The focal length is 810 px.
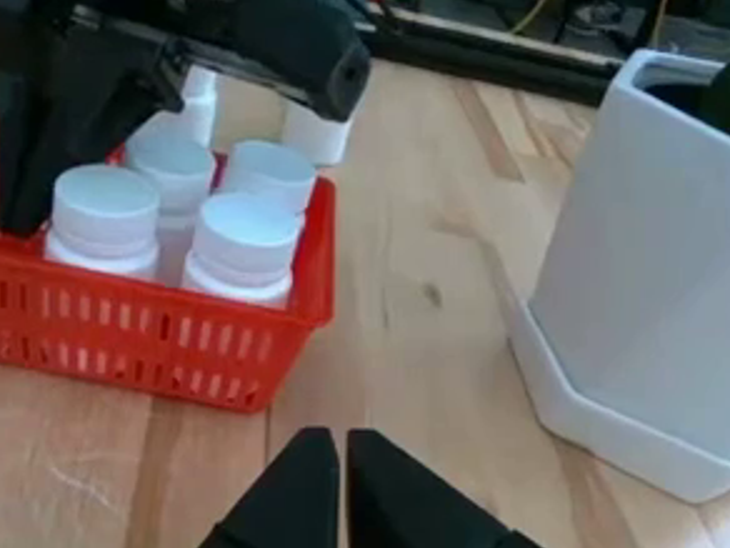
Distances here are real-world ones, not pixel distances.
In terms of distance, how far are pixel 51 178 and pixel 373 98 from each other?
39.3cm

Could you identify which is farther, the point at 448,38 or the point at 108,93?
the point at 448,38

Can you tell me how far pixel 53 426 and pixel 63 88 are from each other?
118 millimetres

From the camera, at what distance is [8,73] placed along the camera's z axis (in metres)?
0.274

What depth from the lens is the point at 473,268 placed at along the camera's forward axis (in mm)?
456

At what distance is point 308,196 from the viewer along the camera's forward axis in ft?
1.057

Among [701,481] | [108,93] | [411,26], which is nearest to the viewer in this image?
[108,93]

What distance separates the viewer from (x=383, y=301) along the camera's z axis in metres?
0.405

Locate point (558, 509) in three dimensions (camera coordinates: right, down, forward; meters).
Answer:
(0.074, 0.090, 0.315)

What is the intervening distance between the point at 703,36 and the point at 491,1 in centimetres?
102.8

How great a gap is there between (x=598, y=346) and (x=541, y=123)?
0.387 meters

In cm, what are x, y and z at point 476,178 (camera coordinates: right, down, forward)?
(7.2, -6.2, 56.0)

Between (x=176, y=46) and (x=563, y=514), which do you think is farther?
(x=563, y=514)

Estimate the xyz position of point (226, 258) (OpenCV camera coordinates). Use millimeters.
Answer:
(-48, -5, 277)

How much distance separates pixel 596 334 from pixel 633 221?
0.049 m

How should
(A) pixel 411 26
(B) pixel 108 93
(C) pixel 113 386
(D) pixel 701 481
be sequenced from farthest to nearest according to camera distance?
(A) pixel 411 26 → (D) pixel 701 481 → (C) pixel 113 386 → (B) pixel 108 93

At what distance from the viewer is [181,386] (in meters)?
0.296

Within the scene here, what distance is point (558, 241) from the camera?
0.357 m

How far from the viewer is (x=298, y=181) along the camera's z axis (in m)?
0.318

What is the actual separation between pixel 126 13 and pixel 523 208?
12.80 inches

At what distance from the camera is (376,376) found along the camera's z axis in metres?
0.353

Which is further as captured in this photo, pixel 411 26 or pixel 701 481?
pixel 411 26

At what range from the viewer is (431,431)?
33.3cm
